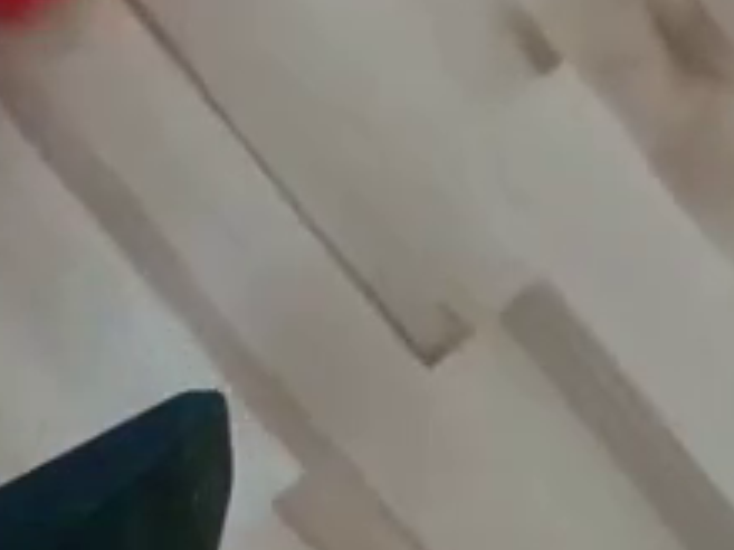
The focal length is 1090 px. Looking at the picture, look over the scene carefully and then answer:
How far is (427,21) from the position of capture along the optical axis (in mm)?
315

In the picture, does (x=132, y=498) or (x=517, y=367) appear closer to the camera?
(x=132, y=498)

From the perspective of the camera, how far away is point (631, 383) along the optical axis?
31.2 cm

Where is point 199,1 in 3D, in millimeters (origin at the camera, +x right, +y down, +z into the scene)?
(-46, -77, 316)

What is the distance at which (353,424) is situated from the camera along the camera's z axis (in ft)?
1.027

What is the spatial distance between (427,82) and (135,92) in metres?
0.081

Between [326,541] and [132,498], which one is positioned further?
[326,541]

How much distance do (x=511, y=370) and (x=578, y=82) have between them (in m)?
0.086

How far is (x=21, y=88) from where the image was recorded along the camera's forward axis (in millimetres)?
317

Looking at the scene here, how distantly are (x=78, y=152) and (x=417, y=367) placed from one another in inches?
4.35

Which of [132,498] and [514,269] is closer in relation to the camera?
[132,498]

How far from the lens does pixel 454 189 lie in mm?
314

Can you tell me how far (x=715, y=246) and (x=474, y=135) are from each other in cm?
7.8

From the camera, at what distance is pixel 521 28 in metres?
0.315

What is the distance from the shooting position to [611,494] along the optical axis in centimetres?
31.1

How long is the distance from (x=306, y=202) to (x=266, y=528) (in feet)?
0.301

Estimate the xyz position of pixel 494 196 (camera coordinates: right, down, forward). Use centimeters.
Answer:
(3.7, -2.3, 31.4)

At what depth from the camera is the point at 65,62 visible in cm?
31.7

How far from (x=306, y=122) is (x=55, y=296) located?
3.29 inches

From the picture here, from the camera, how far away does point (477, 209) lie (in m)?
0.314

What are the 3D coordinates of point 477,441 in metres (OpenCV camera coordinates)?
(0.032, 0.047, 0.312)
